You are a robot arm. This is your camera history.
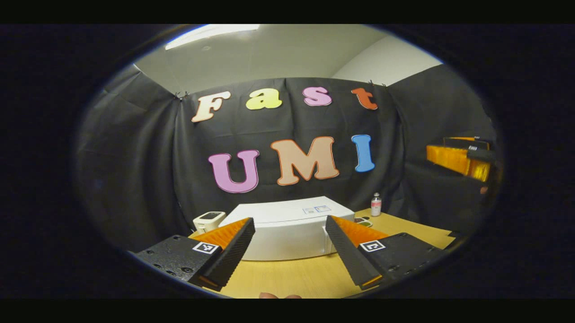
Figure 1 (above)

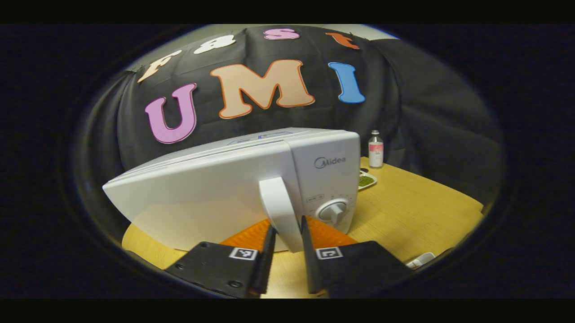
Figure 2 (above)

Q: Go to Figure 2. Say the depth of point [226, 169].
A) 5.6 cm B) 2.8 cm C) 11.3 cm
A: C) 11.3 cm
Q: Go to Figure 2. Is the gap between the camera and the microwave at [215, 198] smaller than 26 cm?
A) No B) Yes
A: B) Yes
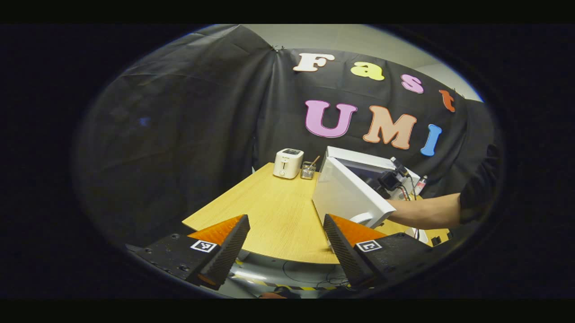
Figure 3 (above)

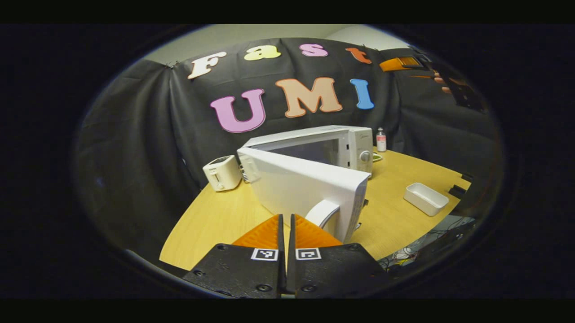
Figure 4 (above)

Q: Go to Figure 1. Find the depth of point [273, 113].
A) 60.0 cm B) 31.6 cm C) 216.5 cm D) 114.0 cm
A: A) 60.0 cm
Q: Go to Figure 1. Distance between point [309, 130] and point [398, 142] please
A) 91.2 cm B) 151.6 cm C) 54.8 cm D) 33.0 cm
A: C) 54.8 cm
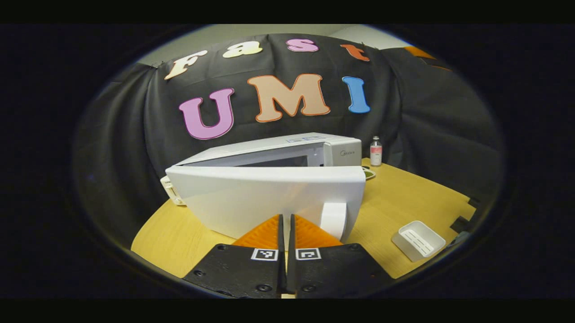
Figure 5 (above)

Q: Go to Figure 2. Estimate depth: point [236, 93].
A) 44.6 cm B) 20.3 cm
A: A) 44.6 cm
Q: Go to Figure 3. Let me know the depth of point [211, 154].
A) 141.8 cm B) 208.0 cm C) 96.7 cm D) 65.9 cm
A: D) 65.9 cm
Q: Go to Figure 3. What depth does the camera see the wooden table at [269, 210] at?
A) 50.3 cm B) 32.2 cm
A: A) 50.3 cm
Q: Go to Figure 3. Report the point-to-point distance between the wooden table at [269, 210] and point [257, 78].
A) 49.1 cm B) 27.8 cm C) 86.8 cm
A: C) 86.8 cm
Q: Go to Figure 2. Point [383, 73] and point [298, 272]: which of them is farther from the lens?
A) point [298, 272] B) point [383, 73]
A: B) point [383, 73]
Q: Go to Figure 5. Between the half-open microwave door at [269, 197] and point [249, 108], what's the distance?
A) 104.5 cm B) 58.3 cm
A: B) 58.3 cm
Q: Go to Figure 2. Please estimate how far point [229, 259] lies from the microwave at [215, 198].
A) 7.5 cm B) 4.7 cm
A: A) 7.5 cm
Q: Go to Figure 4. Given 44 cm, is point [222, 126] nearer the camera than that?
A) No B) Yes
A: A) No
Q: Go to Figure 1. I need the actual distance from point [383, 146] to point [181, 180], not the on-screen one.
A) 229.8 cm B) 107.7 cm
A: B) 107.7 cm
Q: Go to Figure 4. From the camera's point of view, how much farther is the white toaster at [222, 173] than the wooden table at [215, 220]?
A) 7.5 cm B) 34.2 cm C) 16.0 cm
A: C) 16.0 cm
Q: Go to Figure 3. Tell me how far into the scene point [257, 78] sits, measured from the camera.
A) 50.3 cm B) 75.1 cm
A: B) 75.1 cm
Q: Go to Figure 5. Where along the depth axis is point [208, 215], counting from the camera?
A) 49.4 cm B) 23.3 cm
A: B) 23.3 cm
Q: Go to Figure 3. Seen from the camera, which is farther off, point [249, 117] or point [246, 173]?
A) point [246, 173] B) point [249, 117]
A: A) point [246, 173]
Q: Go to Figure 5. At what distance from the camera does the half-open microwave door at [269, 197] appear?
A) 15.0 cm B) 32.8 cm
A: A) 15.0 cm
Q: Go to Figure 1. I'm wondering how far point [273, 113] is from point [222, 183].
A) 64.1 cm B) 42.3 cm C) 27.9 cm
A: B) 42.3 cm
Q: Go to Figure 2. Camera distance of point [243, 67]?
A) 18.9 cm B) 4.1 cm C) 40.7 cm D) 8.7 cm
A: C) 40.7 cm
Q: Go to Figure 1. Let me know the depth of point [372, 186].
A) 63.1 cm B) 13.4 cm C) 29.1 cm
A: A) 63.1 cm
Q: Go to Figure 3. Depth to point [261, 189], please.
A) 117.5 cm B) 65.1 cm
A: B) 65.1 cm
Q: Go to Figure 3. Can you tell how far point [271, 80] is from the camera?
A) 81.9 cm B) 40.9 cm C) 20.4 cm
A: A) 81.9 cm
